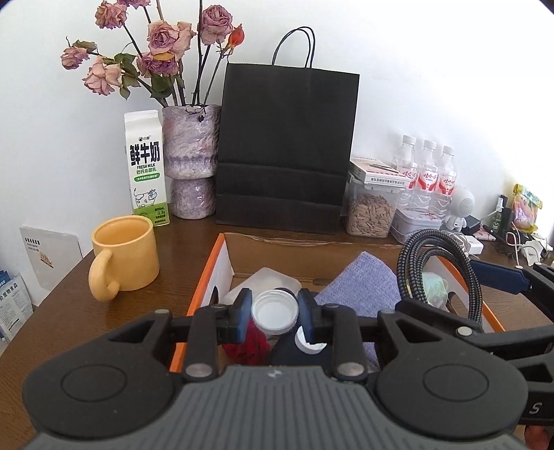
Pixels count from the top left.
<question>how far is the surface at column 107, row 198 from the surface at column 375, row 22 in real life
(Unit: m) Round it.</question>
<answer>0.86 m</answer>
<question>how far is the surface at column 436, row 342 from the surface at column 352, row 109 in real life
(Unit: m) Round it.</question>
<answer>0.45 m</answer>
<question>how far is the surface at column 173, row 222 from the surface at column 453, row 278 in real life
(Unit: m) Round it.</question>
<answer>0.53 m</answer>
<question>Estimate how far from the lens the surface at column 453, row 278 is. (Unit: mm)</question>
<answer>296 mm</answer>
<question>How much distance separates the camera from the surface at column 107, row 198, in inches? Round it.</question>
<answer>25 in</answer>
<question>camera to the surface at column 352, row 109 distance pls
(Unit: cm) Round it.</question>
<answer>42 cm</answer>
